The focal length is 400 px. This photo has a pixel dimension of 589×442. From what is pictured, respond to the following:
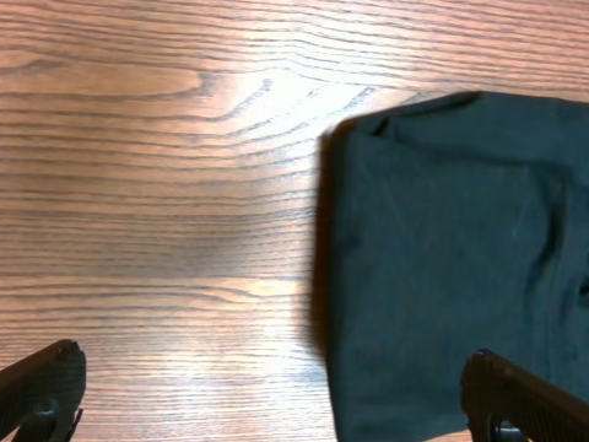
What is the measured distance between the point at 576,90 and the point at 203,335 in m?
0.291

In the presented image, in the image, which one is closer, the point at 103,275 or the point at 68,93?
the point at 68,93

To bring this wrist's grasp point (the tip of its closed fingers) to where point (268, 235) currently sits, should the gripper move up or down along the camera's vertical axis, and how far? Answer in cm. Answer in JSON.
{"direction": "up", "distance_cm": 2.5}

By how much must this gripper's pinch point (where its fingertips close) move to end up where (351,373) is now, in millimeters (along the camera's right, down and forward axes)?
(38, 53, 134)

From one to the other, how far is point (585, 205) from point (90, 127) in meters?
0.298

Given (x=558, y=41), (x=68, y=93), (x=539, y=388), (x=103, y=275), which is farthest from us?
(x=558, y=41)

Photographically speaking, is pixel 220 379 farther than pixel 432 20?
Yes

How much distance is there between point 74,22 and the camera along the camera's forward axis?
199 mm

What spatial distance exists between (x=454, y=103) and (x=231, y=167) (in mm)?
140

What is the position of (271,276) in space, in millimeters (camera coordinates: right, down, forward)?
(-15, 36, 256)

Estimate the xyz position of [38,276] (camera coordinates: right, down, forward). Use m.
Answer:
(-0.151, 0.033, 0.227)

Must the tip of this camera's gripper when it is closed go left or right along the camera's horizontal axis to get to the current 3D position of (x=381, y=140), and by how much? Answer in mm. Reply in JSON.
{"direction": "right", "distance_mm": 53}

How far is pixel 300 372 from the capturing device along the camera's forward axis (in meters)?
0.279

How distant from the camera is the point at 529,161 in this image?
0.253 m

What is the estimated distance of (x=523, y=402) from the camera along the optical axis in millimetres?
75

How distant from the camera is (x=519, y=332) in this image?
0.262m

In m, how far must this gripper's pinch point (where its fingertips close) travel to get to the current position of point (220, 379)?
0.193

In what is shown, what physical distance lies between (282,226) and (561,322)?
0.193 m

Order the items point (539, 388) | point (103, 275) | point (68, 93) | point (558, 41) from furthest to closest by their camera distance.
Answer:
point (558, 41) > point (103, 275) > point (68, 93) > point (539, 388)

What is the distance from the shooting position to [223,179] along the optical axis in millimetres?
235

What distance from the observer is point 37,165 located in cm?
21.2

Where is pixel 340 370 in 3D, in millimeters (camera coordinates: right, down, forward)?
(26, 85, 227)

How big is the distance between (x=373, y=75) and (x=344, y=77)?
0.018 m

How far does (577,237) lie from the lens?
252 millimetres

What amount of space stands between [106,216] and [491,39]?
25.4 centimetres

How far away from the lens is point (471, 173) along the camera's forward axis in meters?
0.240

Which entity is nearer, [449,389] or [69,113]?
[69,113]
